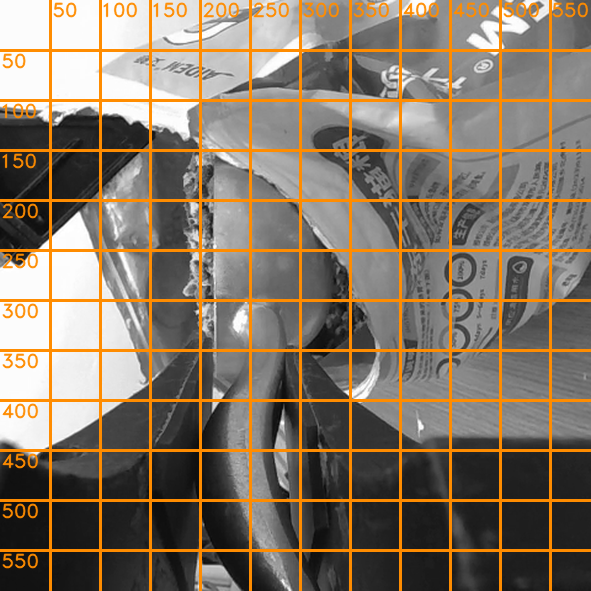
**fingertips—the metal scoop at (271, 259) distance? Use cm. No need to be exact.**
The metal scoop at (271, 259) is 3 centimeters away.

